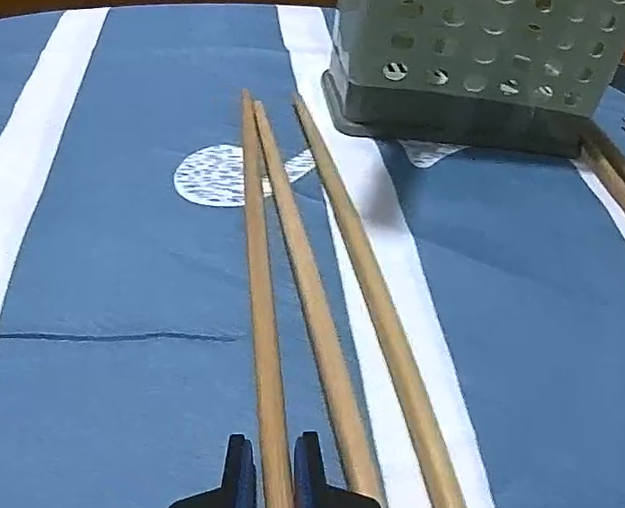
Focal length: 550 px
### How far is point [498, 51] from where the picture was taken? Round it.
Its depth is about 21cm.

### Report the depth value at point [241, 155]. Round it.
Depth: 21cm.

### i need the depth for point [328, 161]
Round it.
Around 21cm.

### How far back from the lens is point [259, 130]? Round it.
The camera is 22cm from point [259, 130].

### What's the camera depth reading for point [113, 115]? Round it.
Roughly 22cm from the viewpoint.

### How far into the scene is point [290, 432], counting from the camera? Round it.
I'd say 13cm.

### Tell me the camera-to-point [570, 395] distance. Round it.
The camera is 15cm from point [570, 395].

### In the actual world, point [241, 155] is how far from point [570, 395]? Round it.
Roughly 15cm in a straight line.

